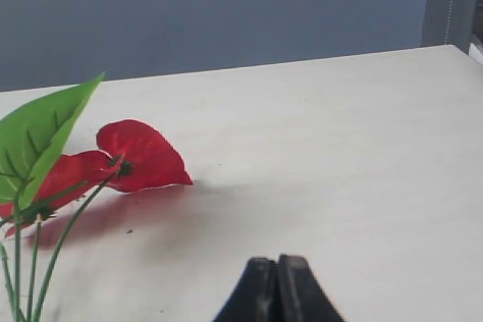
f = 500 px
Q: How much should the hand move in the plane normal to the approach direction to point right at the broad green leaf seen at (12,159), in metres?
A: Go 0.159 m left and 0.036 m down.
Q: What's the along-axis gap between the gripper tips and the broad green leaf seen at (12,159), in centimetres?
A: 18.8 cm along the approach axis.
